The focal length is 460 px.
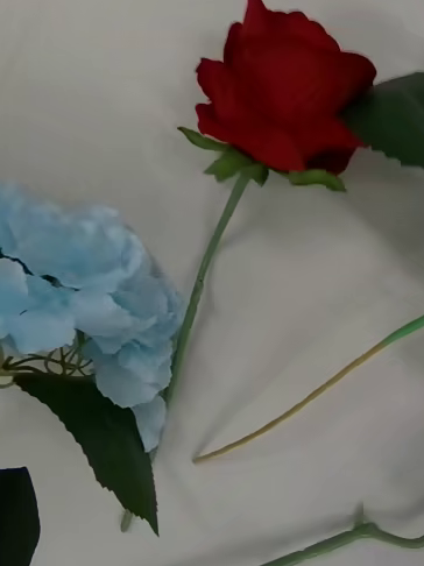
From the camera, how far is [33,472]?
32.3 centimetres

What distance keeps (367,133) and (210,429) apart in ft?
0.614

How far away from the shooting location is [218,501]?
0.282m

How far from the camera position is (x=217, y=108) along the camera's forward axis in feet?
0.667

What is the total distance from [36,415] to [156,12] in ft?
0.879

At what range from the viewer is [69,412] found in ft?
0.717

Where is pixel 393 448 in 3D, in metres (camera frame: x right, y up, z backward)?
(0.097, -0.089, -0.247)

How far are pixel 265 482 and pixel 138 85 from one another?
0.246m

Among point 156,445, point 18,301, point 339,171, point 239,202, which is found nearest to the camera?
point 18,301

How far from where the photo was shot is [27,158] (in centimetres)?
29.6

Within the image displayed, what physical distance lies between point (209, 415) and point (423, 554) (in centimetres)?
13.7

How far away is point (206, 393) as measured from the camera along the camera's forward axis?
276 mm

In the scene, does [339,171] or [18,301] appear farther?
[339,171]

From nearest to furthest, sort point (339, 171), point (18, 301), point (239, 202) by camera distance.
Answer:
1. point (18, 301)
2. point (339, 171)
3. point (239, 202)

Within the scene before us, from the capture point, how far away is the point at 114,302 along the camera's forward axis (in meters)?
0.206

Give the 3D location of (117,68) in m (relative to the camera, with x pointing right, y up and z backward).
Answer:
(-0.057, 0.130, -0.269)

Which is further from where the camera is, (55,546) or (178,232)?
(55,546)

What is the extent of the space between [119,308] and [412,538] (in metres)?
0.201

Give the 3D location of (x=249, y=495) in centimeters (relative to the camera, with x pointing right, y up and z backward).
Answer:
(2.2, -12.5, -27.6)

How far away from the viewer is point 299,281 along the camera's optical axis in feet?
0.825

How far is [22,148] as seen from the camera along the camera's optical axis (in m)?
0.296

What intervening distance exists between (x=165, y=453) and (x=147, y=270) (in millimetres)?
116

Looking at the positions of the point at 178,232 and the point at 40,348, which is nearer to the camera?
the point at 40,348
